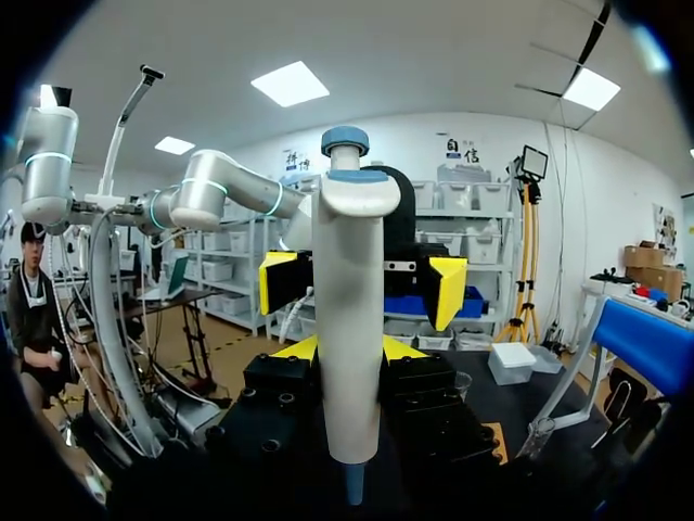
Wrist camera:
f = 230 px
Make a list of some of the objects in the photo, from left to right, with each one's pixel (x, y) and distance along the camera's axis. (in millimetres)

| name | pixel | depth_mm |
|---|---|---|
| laptop | [175, 284] | 1156 |
| white storage bin | [211, 241] | 2679 |
| white storage bin | [213, 270] | 2647 |
| white storage bin | [231, 303] | 2584 |
| white storage bin | [239, 240] | 2414 |
| white storage bin | [307, 325] | 2127 |
| white storage bin | [403, 331] | 2042 |
| white storage bin | [424, 190] | 1706 |
| white storage bin | [428, 338] | 1739 |
| white storage bin | [452, 241] | 1580 |
| white storage bin | [458, 197] | 1664 |
| white storage bin | [463, 341] | 1687 |
| white storage bin | [483, 246] | 1524 |
| white storage bin | [492, 198] | 1537 |
| white storage bin | [508, 363] | 411 |
| yellow tripod | [517, 328] | 1348 |

